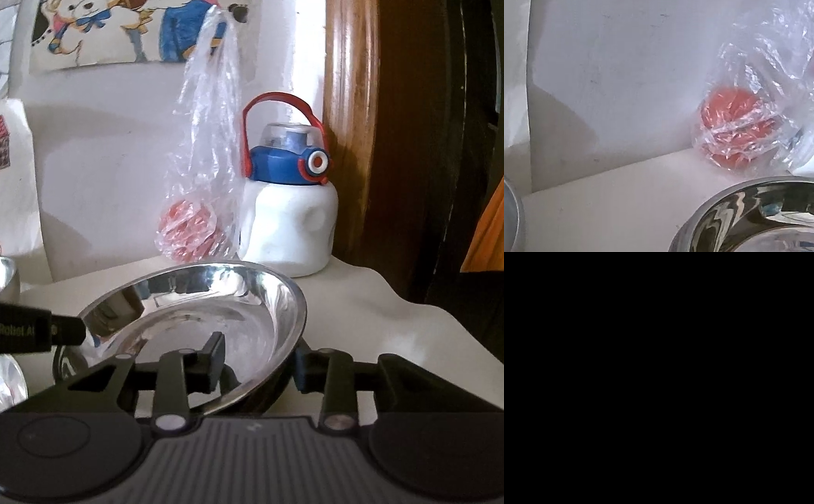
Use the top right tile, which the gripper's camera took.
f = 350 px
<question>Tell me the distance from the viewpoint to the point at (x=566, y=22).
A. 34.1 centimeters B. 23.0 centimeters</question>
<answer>B</answer>
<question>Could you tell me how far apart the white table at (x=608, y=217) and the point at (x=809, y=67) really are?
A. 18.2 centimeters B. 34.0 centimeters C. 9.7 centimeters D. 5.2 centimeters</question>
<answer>A</answer>
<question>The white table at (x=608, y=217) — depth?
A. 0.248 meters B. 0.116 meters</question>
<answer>A</answer>
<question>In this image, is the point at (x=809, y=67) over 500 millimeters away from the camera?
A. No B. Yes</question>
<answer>A</answer>
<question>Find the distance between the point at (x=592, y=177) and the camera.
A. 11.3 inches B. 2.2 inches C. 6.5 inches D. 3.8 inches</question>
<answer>A</answer>
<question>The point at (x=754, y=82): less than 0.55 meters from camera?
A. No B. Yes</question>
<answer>B</answer>
